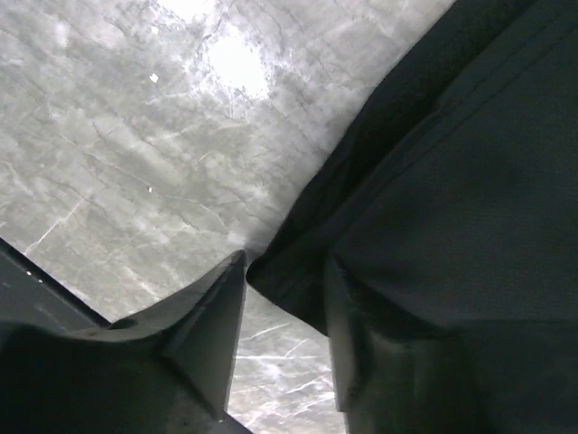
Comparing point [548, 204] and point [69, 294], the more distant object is point [69, 294].
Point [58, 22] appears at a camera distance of 12.0 centimetres.
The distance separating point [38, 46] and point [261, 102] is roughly 8.2 centimetres.
